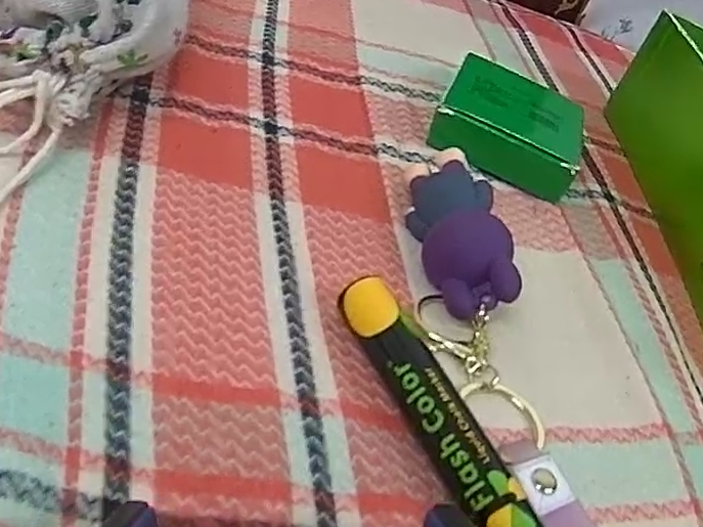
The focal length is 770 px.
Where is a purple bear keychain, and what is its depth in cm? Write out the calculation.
Location: (468, 248)
Opposite edges: (421, 251), (498, 218)
Apparent size = sqrt((498 - 421)**2 + (251 - 218)**2) = 84 px
Real size ~ 2.7 cm
Distance = focal length * real size / apparent size = 770 * 2.7 / 84 = 24.8 cm
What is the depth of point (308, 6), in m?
0.351
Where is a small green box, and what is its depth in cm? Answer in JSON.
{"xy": [513, 128], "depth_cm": 27.7}
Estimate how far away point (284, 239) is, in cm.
23.3
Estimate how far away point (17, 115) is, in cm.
23.2
